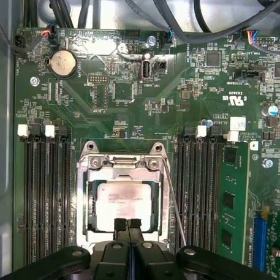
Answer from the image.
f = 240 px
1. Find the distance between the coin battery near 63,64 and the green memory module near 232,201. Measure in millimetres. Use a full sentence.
From the coin battery near 63,64 to the green memory module near 232,201 it is 166 millimetres.
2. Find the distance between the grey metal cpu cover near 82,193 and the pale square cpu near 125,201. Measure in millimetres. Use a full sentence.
From the grey metal cpu cover near 82,193 to the pale square cpu near 125,201 it is 35 millimetres.
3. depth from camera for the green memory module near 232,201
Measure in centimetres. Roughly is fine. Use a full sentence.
The range from the camera to the green memory module near 232,201 is 18 centimetres.
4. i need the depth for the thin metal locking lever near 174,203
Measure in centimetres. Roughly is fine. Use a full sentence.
In camera coordinates, the thin metal locking lever near 174,203 has a depth of 20 centimetres.
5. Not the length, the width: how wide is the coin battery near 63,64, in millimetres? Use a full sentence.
The breadth of the coin battery near 63,64 is about 21 millimetres.
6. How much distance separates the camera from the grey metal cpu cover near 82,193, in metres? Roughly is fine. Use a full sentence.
The grey metal cpu cover near 82,193 is at a depth of 0.20 metres.
